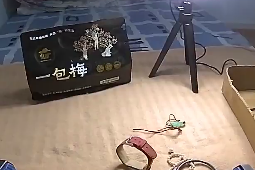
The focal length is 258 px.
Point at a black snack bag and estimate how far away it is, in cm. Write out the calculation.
Location: (78, 59)
Edges: (25, 68), (130, 50)
Apparent span = √((130 − 25)² + (68 − 50)²) = 107 px
True span ≈ 23.7 cm
Depth = focal length × true span / apparent span = 258 × 23.7 / 107 = 57.1 cm
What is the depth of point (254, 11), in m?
1.916
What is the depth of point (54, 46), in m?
0.529
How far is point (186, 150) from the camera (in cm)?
42.3
